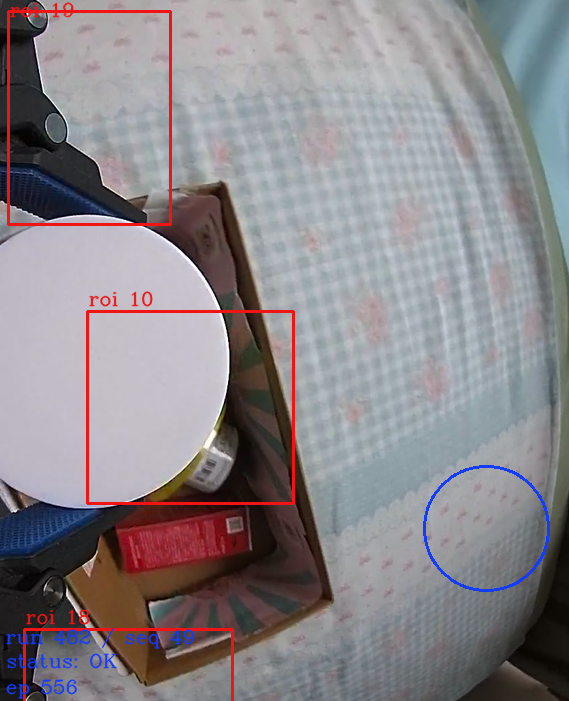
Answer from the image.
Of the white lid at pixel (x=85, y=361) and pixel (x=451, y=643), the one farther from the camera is pixel (x=451, y=643).
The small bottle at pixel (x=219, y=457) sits 11.5 inches from the camera.
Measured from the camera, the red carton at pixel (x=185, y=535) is 11.5 inches away.
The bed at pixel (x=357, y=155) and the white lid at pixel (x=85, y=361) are 14.5 inches apart.
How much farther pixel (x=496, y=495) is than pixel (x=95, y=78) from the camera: 9.2 inches.
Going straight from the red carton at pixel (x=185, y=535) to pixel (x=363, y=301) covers 10.0 inches.
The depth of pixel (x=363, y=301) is 15.3 inches.
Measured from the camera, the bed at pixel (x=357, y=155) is 14.8 inches away.
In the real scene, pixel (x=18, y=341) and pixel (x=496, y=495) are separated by 23.2 inches, point to point.
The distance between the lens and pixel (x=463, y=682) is 22.2 inches.
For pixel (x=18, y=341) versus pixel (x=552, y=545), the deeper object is pixel (x=552, y=545).
